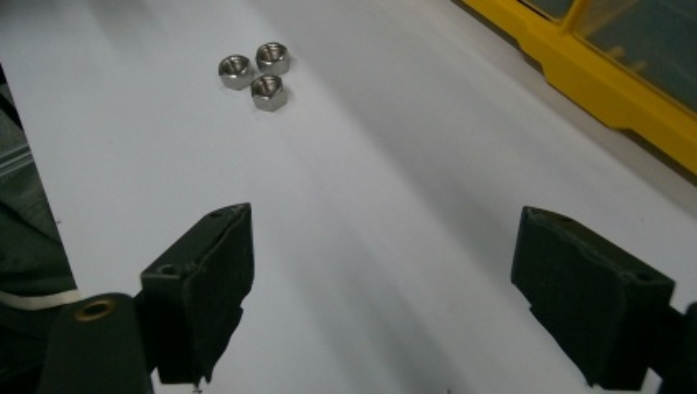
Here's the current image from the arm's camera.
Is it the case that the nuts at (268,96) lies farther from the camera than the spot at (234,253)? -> Yep
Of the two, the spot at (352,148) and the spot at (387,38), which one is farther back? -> spot at (387,38)
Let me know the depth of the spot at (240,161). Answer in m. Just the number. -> 0.220
